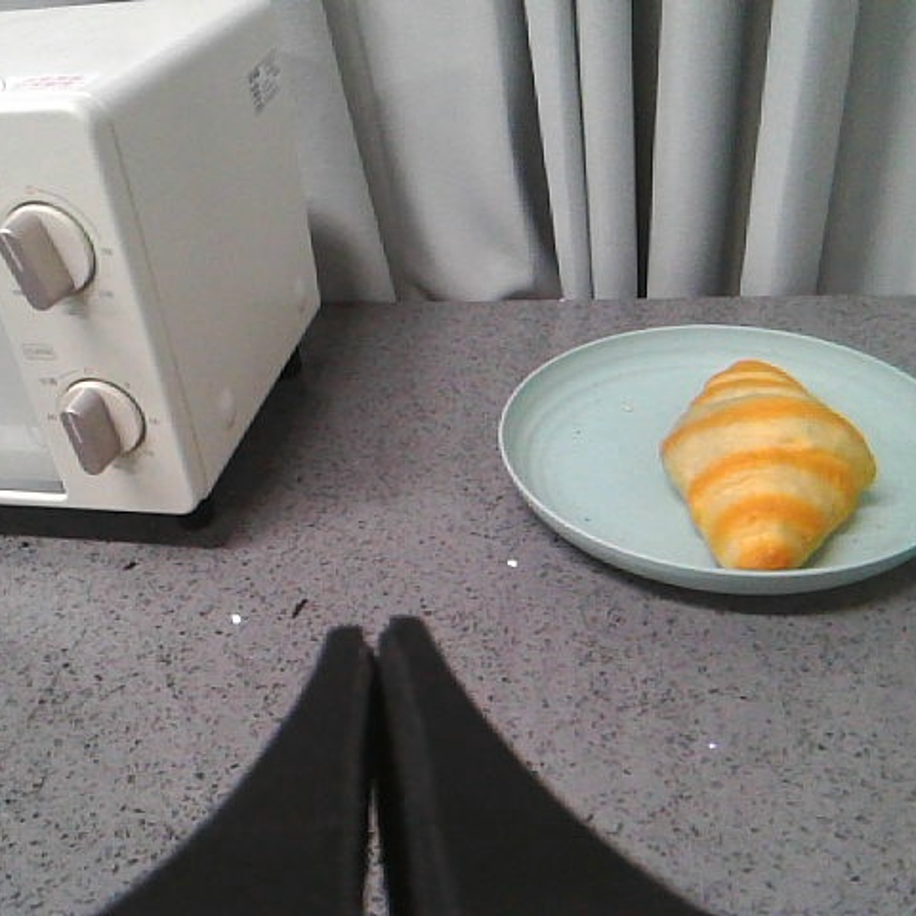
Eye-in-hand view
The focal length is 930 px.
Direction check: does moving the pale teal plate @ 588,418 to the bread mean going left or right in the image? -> right
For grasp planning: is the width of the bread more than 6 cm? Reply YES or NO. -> YES
